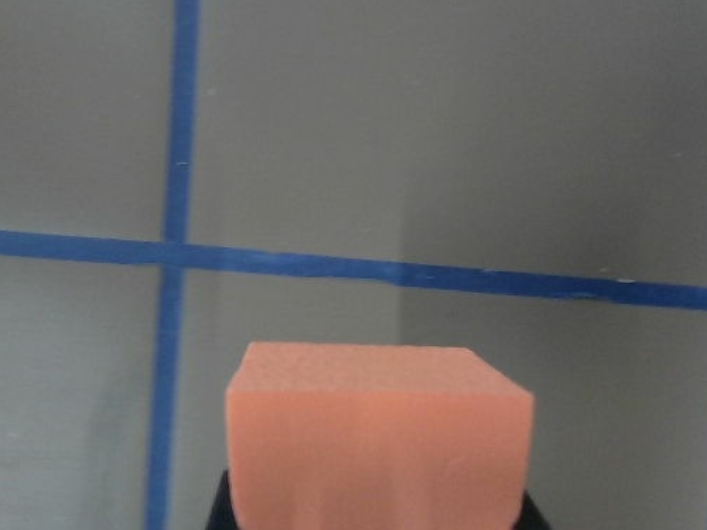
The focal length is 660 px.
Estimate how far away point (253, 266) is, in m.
0.268
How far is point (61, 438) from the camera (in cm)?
26.9
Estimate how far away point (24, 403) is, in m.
0.268
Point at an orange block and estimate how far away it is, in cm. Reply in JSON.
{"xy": [378, 458], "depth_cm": 12.3}
